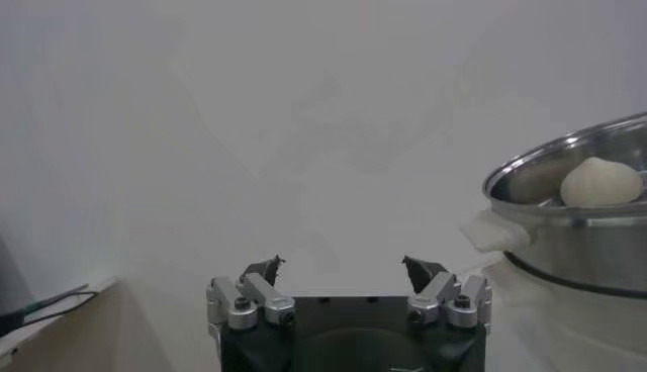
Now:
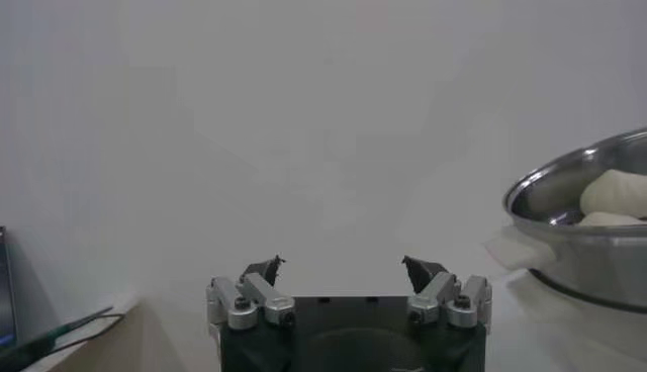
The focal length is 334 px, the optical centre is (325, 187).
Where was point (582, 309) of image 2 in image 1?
[554, 292]
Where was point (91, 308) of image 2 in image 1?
[66, 286]
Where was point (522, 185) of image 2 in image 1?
[503, 171]
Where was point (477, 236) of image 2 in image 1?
[460, 224]
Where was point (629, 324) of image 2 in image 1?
[597, 307]
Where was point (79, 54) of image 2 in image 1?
[56, 21]
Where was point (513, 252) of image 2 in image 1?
[489, 234]
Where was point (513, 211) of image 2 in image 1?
[491, 195]
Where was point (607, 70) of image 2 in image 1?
[594, 62]
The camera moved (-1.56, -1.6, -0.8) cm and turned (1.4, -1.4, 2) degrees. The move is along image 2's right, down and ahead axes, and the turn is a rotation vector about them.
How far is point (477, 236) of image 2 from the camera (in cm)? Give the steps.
Same point in image 1: (460, 224)
Lens distortion: small
Without the rotation = (460, 224) rotated by (-1.4, 1.4, -2) degrees = (471, 228)
Disparity in y = 228 - 236 = -8 px, too small to triangulate
Depth ~ 64.7 cm
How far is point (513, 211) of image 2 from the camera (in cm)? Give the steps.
Same point in image 1: (491, 195)
Lens distortion: small
Without the rotation = (491, 195) rotated by (-1.4, 1.4, -2) degrees = (502, 197)
Disparity in y = 197 - 211 = -14 px
Pixels from centre = 197 - 187 = 10 px
Depth = (focal length * move down - pixels from centre * move ahead) / disparity = (334 * (-1.6) - 10 * (-0.8)) / (-14) = (-534.4 - (-8)) / (-14) = -526.4 / (-14) = 37.6 cm
